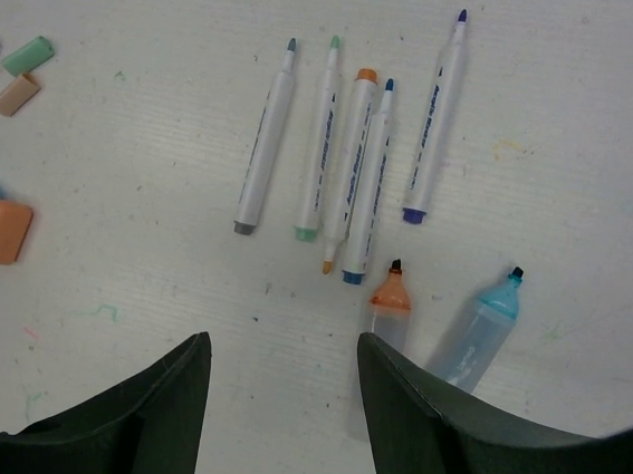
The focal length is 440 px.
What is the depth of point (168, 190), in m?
0.266
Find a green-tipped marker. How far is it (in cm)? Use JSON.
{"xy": [324, 123], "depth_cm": 23.6}
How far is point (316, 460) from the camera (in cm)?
26.3
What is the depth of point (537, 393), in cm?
23.7
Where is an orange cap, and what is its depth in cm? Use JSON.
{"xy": [368, 74], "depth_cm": 23.1}
